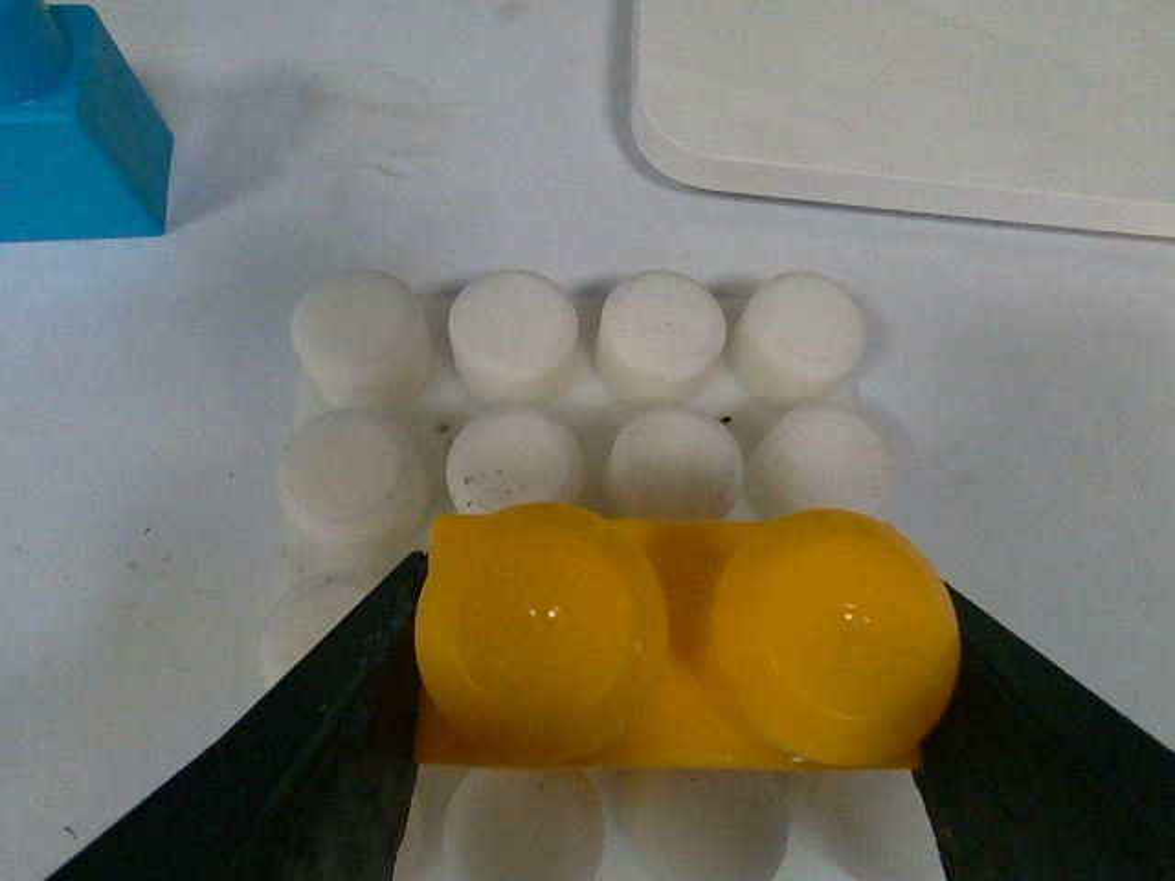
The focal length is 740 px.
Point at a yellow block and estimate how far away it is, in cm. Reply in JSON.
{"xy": [584, 641], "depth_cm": 7.3}
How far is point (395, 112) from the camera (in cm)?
19.6
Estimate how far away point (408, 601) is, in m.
0.086
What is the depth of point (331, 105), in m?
0.194
